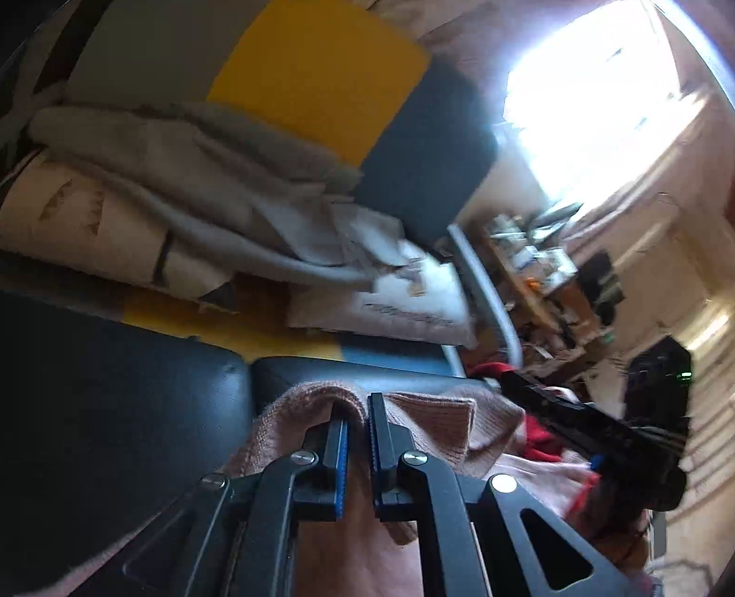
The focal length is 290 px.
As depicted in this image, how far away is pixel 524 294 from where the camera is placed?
102.4 centimetres

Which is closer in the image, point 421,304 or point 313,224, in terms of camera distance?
point 313,224

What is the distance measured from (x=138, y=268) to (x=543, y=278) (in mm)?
1492

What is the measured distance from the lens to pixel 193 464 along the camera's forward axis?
12.4 centimetres

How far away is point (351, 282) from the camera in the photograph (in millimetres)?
436

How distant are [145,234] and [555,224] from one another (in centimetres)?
162.8

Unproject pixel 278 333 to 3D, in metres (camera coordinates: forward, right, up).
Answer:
(0.419, -0.135, -0.053)

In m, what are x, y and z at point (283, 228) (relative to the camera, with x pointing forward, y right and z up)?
(0.402, -0.122, 0.104)

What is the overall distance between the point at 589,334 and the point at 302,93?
2395 mm

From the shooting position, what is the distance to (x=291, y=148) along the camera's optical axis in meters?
0.415

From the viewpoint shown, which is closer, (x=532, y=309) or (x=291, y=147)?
(x=291, y=147)

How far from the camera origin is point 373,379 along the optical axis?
0.272 meters

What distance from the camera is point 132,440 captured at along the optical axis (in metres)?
0.108

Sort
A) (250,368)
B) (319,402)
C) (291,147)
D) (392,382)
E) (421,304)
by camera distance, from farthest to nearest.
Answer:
(421,304) > (291,147) > (392,382) > (250,368) > (319,402)

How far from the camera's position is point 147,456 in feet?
0.356

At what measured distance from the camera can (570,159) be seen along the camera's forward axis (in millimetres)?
1034

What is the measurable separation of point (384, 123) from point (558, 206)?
1.211m
